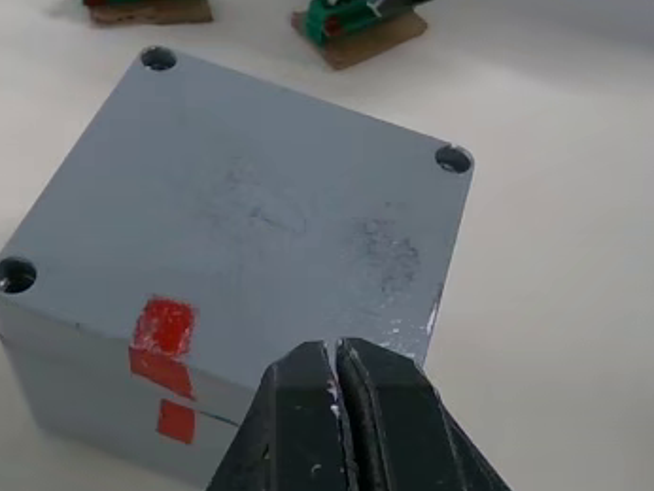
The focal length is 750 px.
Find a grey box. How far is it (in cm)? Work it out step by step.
Location: (229, 218)
Edge pixels: (29, 214), (427, 348)
Size in the image = sqrt((427 - 29)^2 + (348 - 214)^2) = 420 px
Real size ≈ 7.4 cm
Depth = focal length * real size / size in the image = 750 * 7.4 / 420 = 13.2 cm
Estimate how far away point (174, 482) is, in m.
0.16
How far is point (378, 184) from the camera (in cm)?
14.9
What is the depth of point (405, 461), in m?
0.07
